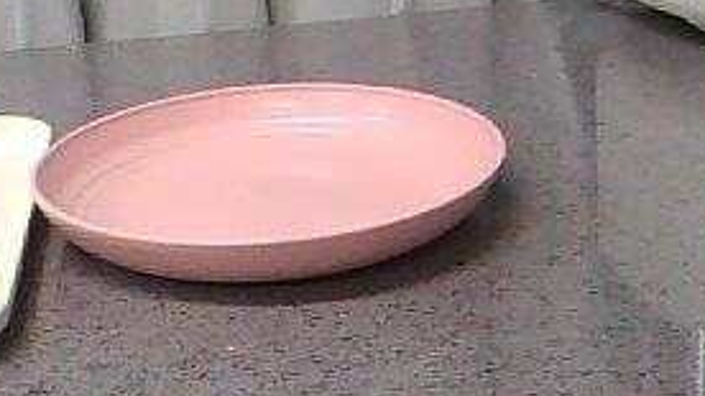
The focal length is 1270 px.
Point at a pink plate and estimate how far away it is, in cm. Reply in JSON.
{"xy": [297, 177], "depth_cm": 56.5}
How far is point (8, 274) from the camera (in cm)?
46.9
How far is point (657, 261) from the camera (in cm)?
46.3
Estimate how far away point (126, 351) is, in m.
0.436
